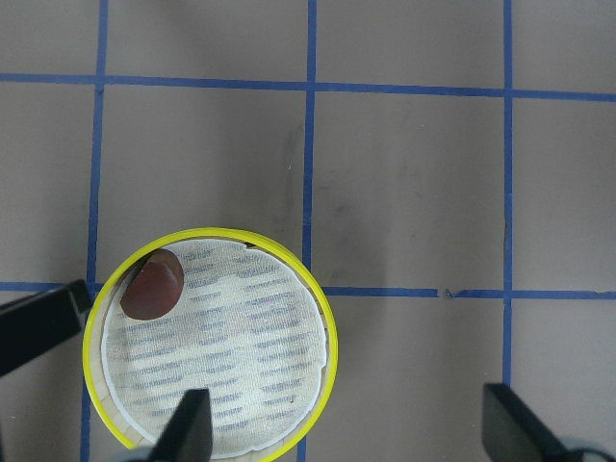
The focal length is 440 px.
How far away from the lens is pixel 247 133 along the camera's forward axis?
0.521m

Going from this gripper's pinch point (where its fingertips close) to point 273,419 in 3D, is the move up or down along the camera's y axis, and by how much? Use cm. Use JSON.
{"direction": "down", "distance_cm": 12.3}

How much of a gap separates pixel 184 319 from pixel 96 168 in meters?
0.217

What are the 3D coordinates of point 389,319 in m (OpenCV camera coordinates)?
(0.089, 0.107, 0.523)

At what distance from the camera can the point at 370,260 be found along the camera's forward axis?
0.523 meters

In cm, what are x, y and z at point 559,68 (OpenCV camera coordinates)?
(29.9, -19.4, 53.9)

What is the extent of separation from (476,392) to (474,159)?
27.6 centimetres

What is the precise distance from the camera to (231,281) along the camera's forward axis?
0.430 m

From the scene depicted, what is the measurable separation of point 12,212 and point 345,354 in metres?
0.416

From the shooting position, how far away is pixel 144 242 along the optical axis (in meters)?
0.512

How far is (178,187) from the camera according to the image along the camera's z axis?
51.6 cm

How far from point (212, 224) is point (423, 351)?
0.948ft

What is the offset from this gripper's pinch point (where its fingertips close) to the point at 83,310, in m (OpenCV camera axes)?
(-0.148, -0.011, 0.105)

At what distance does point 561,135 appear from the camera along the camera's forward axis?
21.15 inches

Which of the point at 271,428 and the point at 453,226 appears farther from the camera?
the point at 453,226

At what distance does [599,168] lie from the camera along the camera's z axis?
538mm

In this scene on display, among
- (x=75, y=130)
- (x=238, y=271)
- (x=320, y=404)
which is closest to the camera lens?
(x=320, y=404)

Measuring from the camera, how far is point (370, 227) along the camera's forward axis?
1.720 feet

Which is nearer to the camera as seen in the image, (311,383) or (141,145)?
(311,383)

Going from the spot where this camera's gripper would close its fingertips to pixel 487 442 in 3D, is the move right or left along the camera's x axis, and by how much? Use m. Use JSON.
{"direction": "right", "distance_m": 0.045}

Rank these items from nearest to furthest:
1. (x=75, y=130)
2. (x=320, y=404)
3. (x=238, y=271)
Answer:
(x=320, y=404), (x=238, y=271), (x=75, y=130)

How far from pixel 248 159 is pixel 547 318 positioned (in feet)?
1.317

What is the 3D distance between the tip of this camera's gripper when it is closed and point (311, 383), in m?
0.279

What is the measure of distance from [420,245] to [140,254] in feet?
1.014

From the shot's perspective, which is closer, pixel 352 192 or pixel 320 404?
pixel 320 404

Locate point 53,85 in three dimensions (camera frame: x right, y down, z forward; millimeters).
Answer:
(-301, -165, 512)

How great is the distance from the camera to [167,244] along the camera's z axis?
1.351 feet
